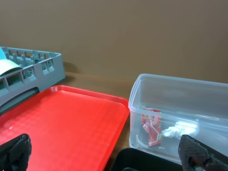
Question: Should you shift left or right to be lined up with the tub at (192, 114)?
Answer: right

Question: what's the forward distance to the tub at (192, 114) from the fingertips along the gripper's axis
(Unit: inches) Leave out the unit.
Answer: 11.0

